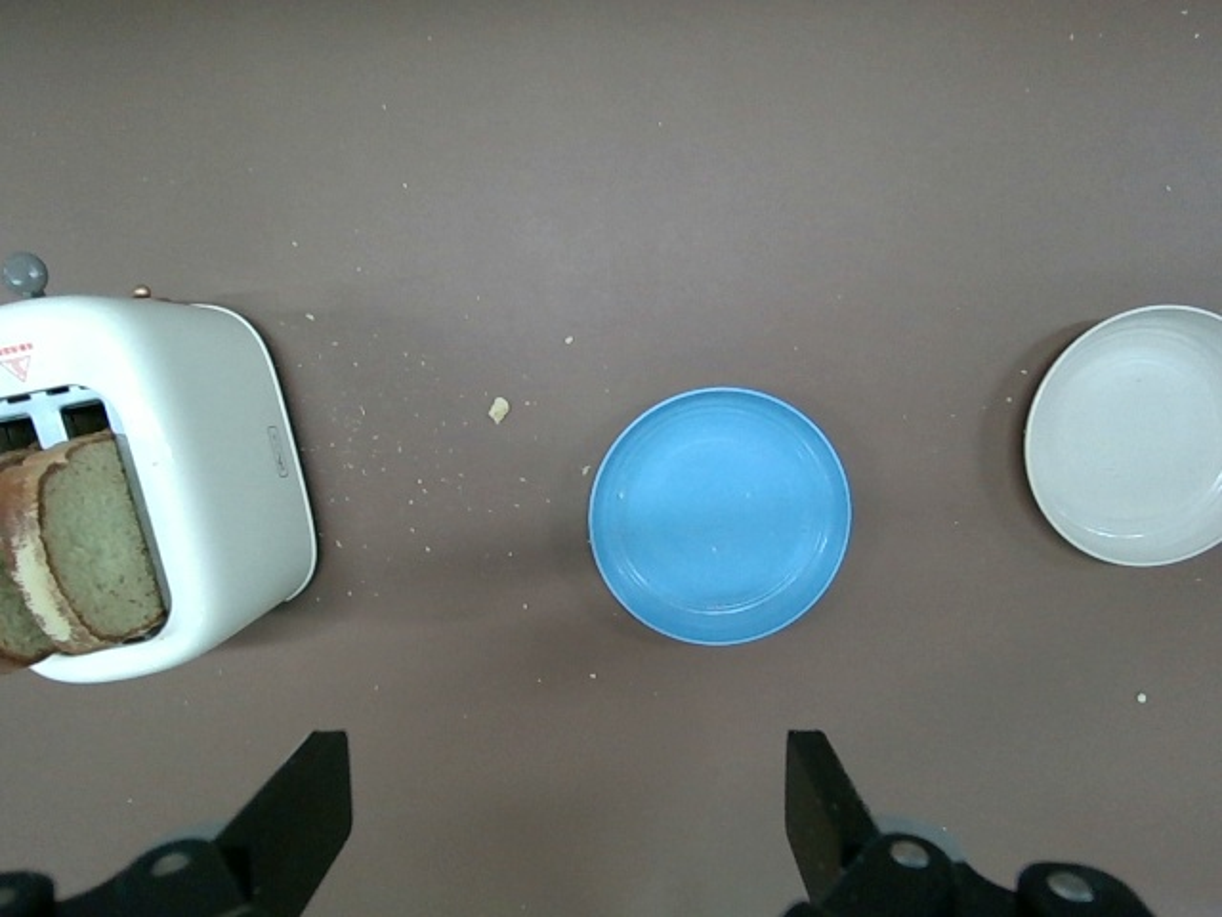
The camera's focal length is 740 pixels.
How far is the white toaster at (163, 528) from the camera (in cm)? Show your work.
Physical span ≈ 21.4 cm
Edges: (130, 298), (183, 661)
Apparent span = √((183 - 130)² + (661 - 298)²) = 367 px
Distance = focal length × physical span / apparent span = 740 × 21.4 / 367 = 43.1 cm
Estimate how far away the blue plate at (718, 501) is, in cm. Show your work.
Physical span ≈ 19.7 cm
Edges: (590, 516), (850, 516)
Apparent span = 850 - 590 = 260 px
Distance = focal length × physical span / apparent span = 740 × 19.7 / 260 = 56.1 cm
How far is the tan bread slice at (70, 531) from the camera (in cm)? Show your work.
Physical span ≈ 10.4 cm
Edges: (46, 452), (106, 645)
Apparent span = √((106 - 46)² + (645 - 452)²) = 202 px
Distance = focal length × physical span / apparent span = 740 × 10.4 / 202 = 38.1 cm
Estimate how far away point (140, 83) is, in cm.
53.2
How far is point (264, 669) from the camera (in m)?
0.594
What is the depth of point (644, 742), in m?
0.607
